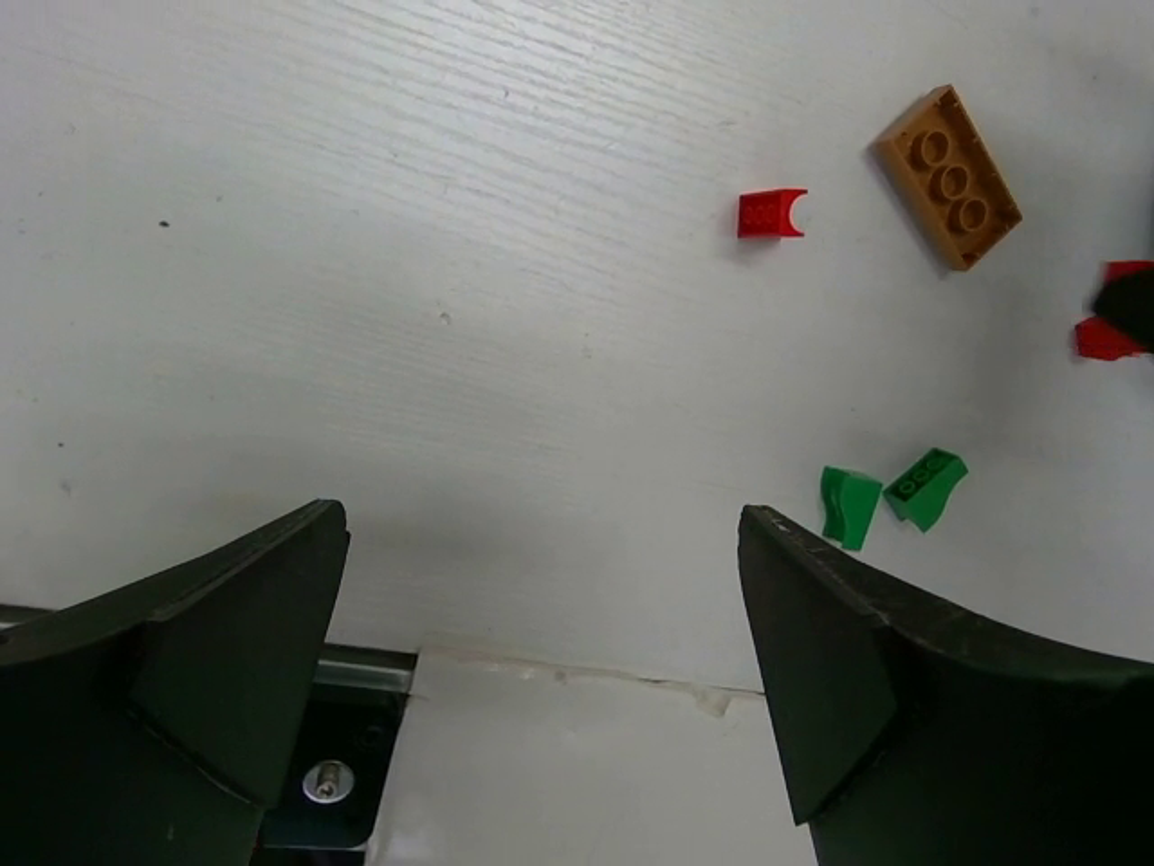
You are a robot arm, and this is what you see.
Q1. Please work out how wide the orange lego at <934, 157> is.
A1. about 3.5 centimeters

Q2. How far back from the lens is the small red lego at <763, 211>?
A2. about 25.1 centimeters

